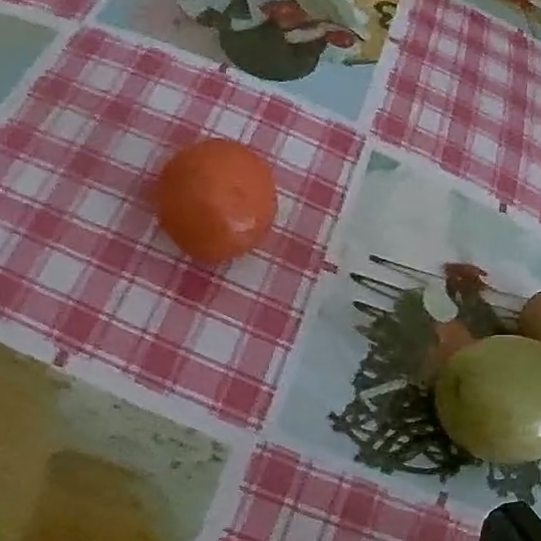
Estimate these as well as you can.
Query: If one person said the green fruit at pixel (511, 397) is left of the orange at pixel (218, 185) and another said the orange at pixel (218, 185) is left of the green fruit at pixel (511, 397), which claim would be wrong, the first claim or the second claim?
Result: The first claim.
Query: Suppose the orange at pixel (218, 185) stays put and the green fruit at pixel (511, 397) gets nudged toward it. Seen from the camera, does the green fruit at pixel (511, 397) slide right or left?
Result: Left.
